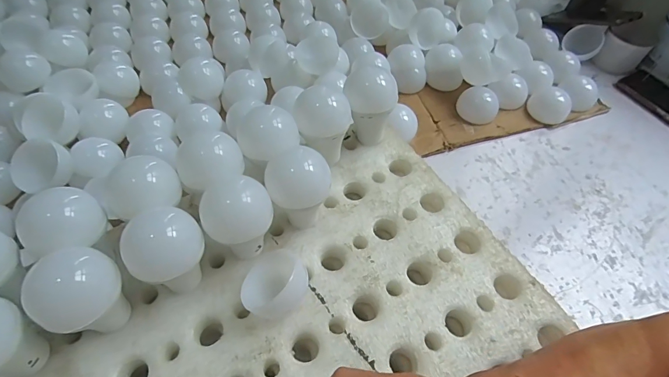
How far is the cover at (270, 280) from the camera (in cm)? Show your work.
Edges: (274, 250), (274, 319)
Real size ~ 6.6 cm
Size in pixels = 319 - 250 = 69 px
Focal length ~ 390 px
Distance from the camera = focal length * real size / size in pixels = 390 * 6.6 / 69 = 37.3 cm
